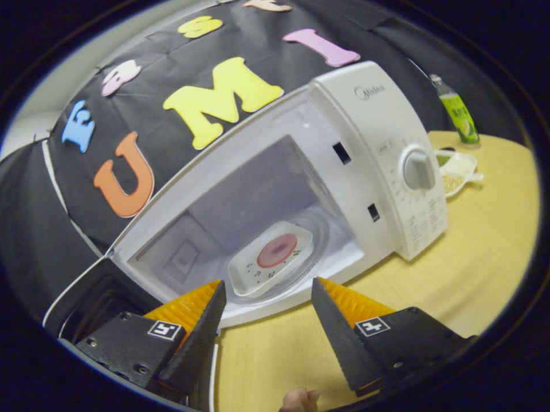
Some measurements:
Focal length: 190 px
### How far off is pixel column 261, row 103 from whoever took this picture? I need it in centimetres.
around 51.4 centimetres

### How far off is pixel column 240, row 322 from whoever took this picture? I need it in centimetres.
around 24.3 centimetres

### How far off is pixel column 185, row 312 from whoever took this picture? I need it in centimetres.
around 8.0 centimetres

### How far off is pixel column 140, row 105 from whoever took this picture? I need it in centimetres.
around 45.7 centimetres

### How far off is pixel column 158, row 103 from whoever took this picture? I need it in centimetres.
around 47.2 centimetres

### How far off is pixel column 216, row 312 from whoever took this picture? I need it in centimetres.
around 9.9 centimetres

